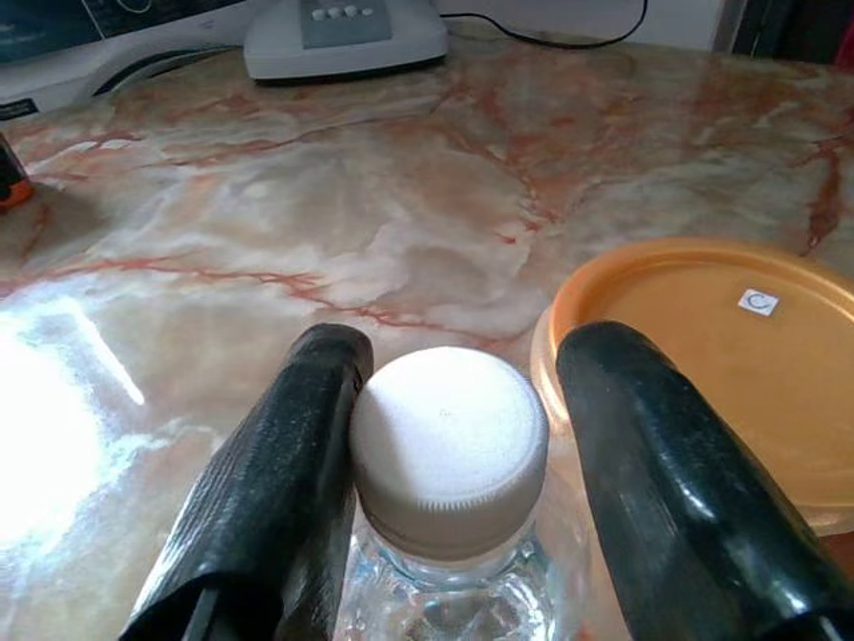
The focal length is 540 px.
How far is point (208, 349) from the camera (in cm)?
28.3
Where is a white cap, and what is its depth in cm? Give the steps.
Location: (449, 428)
Opposite edges: (449, 347), (449, 560)
Size in the image = 560 - 347 = 213 px
Real size ≈ 3.3 cm
Distance from the camera = focal length × real size / size in the image = 540 × 3.3 / 213 = 8.4 cm
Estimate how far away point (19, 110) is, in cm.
67.4
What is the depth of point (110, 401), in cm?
26.1
